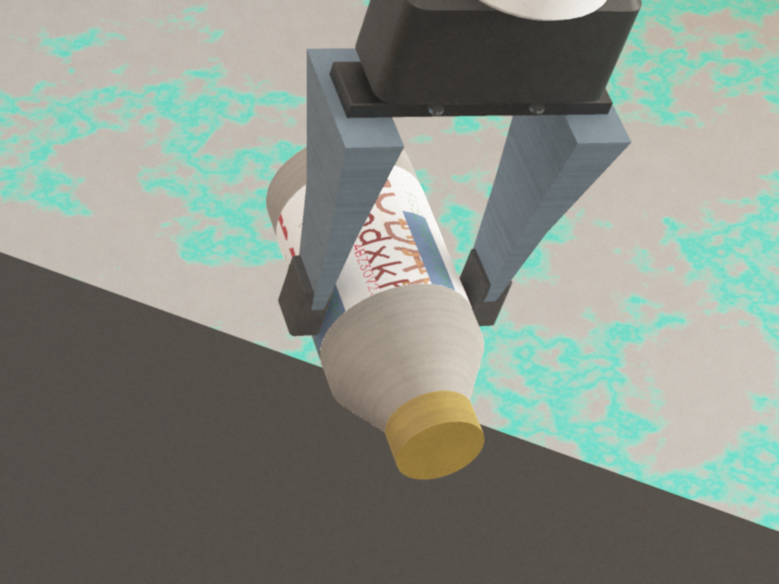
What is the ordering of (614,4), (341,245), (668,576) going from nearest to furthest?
(614,4)
(341,245)
(668,576)

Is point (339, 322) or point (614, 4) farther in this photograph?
point (339, 322)

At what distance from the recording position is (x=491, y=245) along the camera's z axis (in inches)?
29.95

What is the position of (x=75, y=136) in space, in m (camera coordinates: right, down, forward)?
(-0.327, -0.162, 2.356)

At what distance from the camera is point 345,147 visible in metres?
0.670

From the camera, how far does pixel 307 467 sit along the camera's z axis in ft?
3.456

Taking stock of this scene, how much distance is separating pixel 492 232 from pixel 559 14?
12.9 cm

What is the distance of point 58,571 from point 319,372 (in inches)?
6.89

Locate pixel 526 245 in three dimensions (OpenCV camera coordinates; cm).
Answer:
(4.5, -1.5, 74.5)

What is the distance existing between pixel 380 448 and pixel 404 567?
0.078 meters

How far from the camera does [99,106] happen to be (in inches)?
94.48

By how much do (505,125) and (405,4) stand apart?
5.675 ft

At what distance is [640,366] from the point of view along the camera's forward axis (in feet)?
6.792

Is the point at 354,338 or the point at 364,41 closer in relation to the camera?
the point at 364,41

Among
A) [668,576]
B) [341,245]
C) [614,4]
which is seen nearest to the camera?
[614,4]

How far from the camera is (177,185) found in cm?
228.9

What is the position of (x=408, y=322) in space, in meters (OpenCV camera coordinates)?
(0.006, 0.010, 0.736)

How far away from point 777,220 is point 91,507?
1.327 m

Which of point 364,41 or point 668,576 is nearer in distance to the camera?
point 364,41

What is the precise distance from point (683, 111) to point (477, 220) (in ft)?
0.967

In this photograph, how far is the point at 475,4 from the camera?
2.140 feet

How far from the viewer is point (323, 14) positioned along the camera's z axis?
100.02 inches

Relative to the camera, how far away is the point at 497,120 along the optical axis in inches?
93.62
